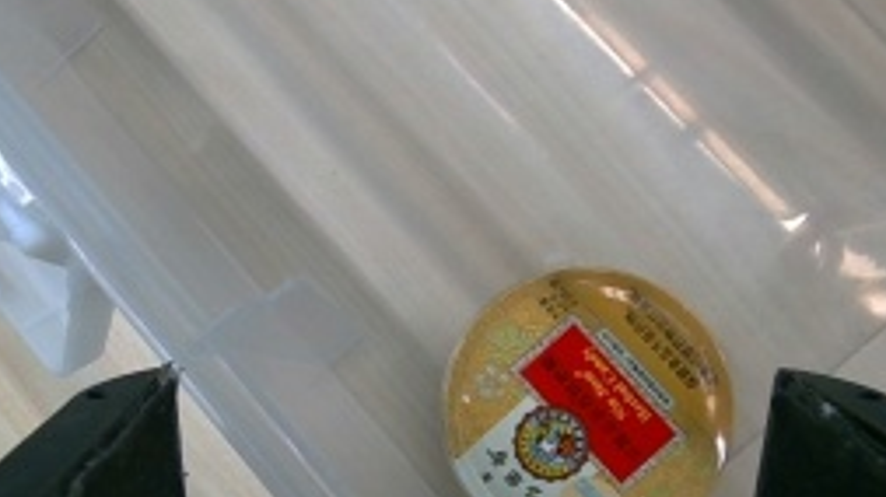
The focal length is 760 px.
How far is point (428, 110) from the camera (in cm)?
21.5
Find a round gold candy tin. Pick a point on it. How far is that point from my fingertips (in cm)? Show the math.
Where the fingertips would meet: at (465, 408), depth ≈ 11.2 cm
Round gold candy tin: at (590, 386), depth ≈ 17.9 cm
Ahead = object depth - fingertip depth = 17.9 - 11.2 = 6.7 cm
Right of the fingertips ≈ 3.5 cm
Down from the fingertips ≈ -0.1 cm
Straight-line distance = √(ahead² + right² + down²) = √(6.7² + 3.5² + (-0.1)²) = 7.6 cm
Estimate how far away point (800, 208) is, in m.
0.206
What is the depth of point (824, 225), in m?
0.205
